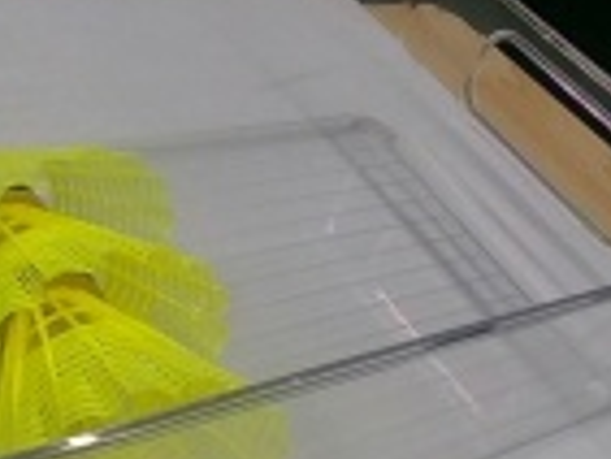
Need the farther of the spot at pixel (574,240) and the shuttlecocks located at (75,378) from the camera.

The spot at pixel (574,240) is deeper.

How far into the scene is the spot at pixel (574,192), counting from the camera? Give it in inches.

Somewhere near 15.9 in.

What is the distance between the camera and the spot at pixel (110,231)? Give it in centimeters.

The camera is 21.2 cm from the spot at pixel (110,231).

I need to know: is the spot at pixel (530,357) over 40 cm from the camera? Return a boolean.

false

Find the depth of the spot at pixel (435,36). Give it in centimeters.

Close to 46.9 cm.

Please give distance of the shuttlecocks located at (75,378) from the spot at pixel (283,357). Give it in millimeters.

Just about 109 mm.

